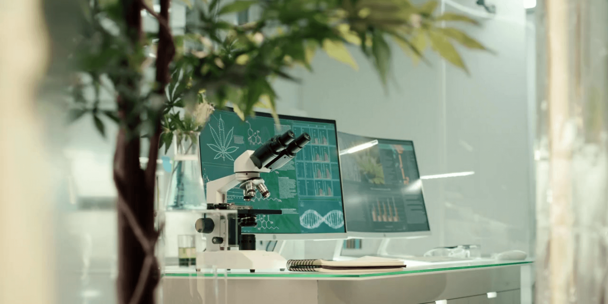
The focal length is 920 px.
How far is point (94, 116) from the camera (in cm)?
134.9
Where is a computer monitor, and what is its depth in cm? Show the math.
Location: (286, 182)
Edge pixels: (210, 118), (345, 227)
Span in pixels = √((345 − 210)² + (227 − 118)²) = 174 px
True span ≈ 51.9 cm
Distance = focal length × true span / span in pixels = 920 × 51.9 / 174 = 274.4 cm
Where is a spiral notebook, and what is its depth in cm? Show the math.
Location: (346, 266)
Edge pixels: (287, 266), (405, 266)
Span in pixels = 405 − 287 = 118 px
True span ≈ 29.0 cm
Distance = focal length × true span / span in pixels = 920 × 29.0 / 118 = 226.1 cm
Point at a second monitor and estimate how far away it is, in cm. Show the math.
Location: (382, 188)
Edge pixels: (358, 135), (402, 236)
Span in pixels = √((402 − 358)² + (236 − 135)²) = 110 px
True span ≈ 36.8 cm
Distance = focal length × true span / span in pixels = 920 × 36.8 / 110 = 307.8 cm
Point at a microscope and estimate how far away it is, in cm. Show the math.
Location: (244, 214)
Edge pixels: (217, 267), (289, 130)
Span in pixels = √((289 − 217)² + (267 − 130)²) = 155 px
True span ≈ 38.8 cm
Distance = focal length × true span / span in pixels = 920 × 38.8 / 155 = 230.3 cm
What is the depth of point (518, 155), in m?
3.81
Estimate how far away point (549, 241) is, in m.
2.25
